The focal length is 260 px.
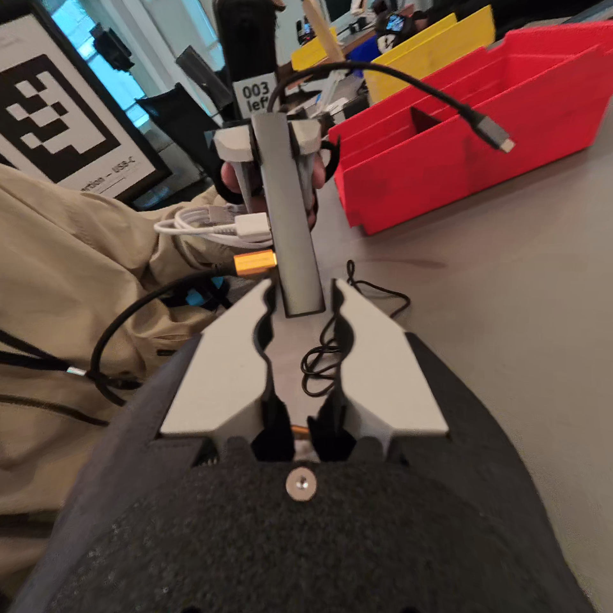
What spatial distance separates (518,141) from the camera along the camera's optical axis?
0.29 meters

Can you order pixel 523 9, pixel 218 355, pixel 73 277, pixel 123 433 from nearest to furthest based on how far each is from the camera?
pixel 123 433
pixel 218 355
pixel 73 277
pixel 523 9

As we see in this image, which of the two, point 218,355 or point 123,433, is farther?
point 218,355

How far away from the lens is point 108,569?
0.04 metres

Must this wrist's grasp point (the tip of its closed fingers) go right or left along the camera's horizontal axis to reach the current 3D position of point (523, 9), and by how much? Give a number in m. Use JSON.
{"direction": "right", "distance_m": 0.614}

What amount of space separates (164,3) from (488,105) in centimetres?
558.4

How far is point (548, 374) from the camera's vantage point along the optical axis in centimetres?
17.8

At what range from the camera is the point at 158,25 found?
3684mm

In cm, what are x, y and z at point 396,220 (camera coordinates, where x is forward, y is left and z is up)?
(35.3, -12.4, 11.8)

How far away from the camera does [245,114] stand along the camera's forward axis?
24.9 centimetres

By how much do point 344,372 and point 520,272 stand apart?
248 mm

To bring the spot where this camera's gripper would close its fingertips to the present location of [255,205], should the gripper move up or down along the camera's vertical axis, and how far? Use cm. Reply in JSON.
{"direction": "up", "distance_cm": 7.1}

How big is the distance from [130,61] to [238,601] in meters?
4.20

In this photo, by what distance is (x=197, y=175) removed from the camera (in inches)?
166.44

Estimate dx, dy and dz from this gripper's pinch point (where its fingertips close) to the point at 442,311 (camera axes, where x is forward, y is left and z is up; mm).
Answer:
(92, -130, -20)

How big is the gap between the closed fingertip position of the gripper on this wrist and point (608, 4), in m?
0.86

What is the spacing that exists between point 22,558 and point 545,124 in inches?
24.42

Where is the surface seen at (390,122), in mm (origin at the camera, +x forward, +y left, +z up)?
(433, -141, 310)

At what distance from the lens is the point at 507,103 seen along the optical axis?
0.26 meters

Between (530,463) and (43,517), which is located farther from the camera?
(43,517)

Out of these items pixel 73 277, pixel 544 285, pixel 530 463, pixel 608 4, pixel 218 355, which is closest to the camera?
pixel 218 355

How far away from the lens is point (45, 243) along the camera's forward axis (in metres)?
0.32

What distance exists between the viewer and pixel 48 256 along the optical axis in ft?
1.04

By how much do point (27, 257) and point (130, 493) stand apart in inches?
15.34

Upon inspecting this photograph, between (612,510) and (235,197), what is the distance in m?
0.31

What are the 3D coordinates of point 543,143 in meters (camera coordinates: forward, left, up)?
(0.288, -0.266, 0.183)

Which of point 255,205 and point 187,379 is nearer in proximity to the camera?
point 187,379
